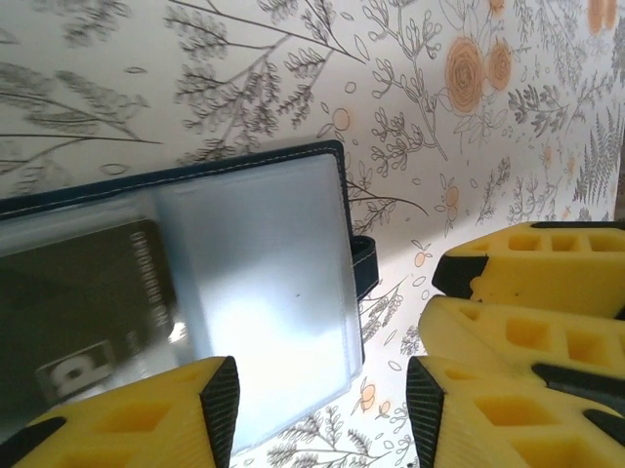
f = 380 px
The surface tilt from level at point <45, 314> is 1 degree.
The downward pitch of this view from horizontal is 49 degrees.
